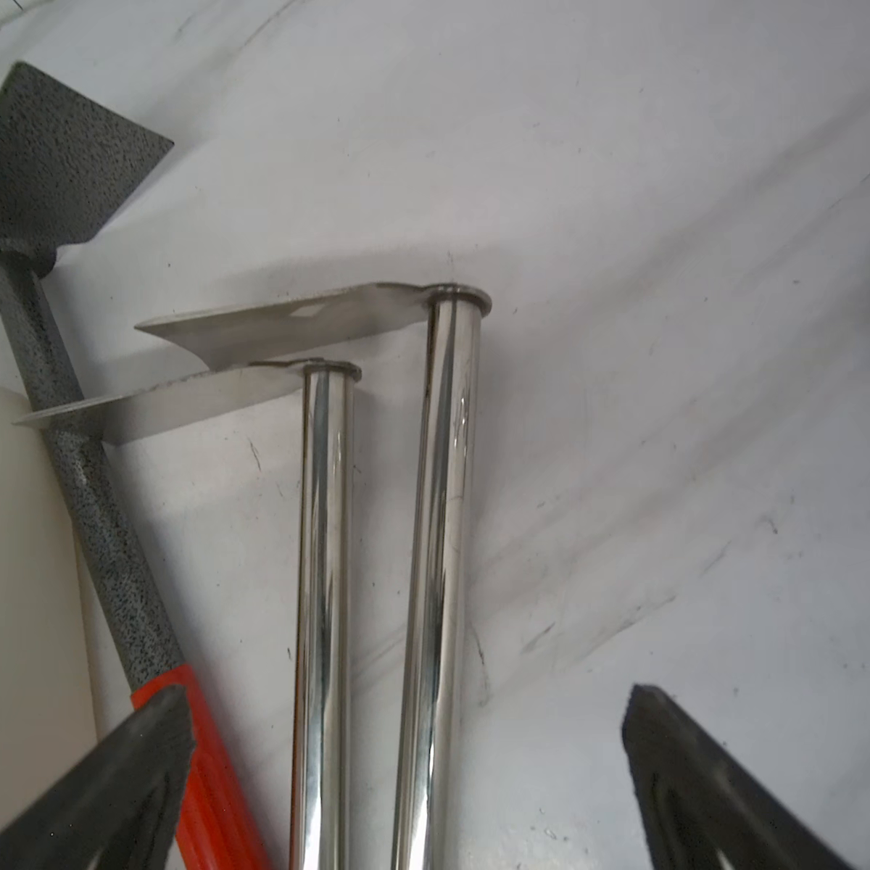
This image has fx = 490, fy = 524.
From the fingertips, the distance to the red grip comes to 6.1 inches.
